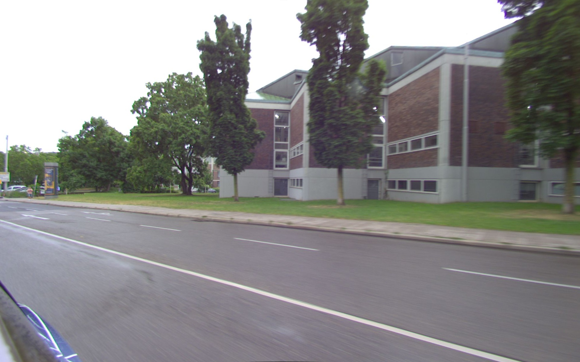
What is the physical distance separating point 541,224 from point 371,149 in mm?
9324

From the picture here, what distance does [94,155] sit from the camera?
172 ft

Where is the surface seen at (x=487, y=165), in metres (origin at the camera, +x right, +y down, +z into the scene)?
(12.52, -0.87, 18.69)

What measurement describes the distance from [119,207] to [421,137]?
936 inches

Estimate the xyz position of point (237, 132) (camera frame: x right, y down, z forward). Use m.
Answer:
(-3.60, -3.45, 22.73)

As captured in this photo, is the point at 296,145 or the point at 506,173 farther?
the point at 296,145

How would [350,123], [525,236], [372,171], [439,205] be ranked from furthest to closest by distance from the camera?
[372,171]
[439,205]
[350,123]
[525,236]

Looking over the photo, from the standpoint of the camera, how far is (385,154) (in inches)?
1008

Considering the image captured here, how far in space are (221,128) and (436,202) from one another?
15.8 metres

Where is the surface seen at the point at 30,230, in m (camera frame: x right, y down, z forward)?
(-9.77, 1.86, 11.52)

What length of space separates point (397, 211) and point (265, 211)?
7061 millimetres

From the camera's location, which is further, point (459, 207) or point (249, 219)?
point (459, 207)

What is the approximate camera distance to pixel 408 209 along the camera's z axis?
16.3 metres

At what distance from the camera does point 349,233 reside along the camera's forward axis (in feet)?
34.4

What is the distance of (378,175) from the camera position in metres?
25.2

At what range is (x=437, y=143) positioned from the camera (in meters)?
22.1

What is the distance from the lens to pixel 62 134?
50.6 m

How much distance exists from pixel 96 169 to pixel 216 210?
43669 mm

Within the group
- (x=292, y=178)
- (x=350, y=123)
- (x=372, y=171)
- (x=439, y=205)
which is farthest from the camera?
(x=292, y=178)

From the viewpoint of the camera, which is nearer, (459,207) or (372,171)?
(459,207)

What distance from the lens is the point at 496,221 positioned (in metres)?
11.2

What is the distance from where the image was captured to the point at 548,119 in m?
11.7

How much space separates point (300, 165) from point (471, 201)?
12608 millimetres
